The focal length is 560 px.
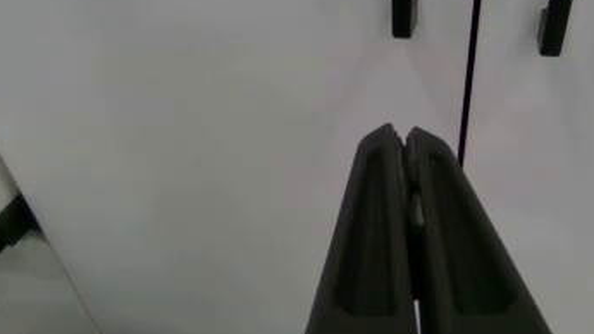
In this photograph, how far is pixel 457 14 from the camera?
0.315 m

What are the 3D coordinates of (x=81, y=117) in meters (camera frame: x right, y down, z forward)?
(-0.166, -0.038, 0.460)

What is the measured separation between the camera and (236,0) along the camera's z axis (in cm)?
35.1

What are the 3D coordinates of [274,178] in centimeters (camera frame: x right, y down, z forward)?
(-1.6, 0.9, 44.1)

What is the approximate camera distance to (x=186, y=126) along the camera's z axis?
0.433 m

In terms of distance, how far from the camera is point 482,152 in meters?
0.371

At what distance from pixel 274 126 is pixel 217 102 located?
0.044 meters

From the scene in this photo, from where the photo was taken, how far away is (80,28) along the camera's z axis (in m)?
0.402

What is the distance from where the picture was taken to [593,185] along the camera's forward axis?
362 millimetres

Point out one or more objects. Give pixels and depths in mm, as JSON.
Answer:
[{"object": "cupboard doors", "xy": [160, 74], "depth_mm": 409}]

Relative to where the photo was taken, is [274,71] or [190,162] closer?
[274,71]

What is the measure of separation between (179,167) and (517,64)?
272 mm

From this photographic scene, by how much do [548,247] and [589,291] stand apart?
60mm

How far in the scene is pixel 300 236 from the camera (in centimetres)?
47.5

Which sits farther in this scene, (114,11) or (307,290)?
(307,290)

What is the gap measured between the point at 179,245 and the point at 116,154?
0.352ft

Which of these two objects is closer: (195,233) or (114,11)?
(114,11)

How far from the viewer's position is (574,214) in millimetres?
382
